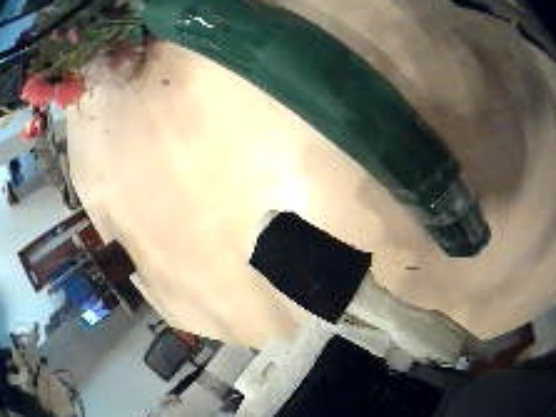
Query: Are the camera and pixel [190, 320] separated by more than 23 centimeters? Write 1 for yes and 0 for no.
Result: 1
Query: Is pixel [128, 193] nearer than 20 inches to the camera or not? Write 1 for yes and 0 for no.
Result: 1
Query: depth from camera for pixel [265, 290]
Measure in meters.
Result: approximately 0.198 meters
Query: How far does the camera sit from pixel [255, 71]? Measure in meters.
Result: approximately 0.067 meters
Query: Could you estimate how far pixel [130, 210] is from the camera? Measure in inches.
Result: approximately 10.9 inches
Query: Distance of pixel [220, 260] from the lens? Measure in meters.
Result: approximately 0.211 meters
